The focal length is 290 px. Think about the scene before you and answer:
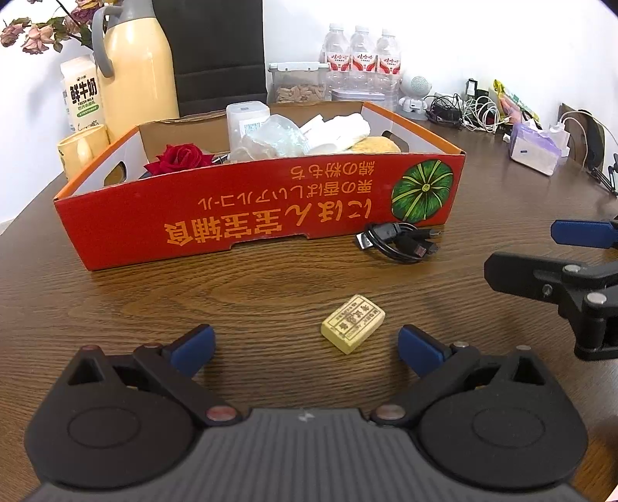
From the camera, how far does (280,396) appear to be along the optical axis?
5.21 inches

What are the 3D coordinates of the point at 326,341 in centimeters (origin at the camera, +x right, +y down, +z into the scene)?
(1.1, 4.7, 15.9)

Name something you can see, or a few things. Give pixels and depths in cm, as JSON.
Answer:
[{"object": "wooden table", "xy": [116, 309], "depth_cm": 17.1}]

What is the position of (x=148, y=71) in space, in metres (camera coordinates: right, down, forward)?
(-0.258, -0.303, 0.345)

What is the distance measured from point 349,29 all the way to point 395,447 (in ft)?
2.510

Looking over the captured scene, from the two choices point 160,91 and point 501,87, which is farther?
point 501,87

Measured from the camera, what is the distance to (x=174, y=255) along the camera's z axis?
0.209 metres

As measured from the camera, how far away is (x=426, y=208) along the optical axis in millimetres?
231

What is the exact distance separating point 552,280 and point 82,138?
0.551m

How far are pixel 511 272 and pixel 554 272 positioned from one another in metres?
0.023

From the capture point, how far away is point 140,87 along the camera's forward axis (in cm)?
35.0

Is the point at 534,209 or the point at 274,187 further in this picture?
the point at 534,209

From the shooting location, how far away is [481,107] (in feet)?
1.976

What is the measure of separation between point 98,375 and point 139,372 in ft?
0.048

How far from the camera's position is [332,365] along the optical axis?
0.482 feet

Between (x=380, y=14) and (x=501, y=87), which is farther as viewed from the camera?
(x=501, y=87)

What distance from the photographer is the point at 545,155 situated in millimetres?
392

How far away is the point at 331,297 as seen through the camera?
0.603 ft
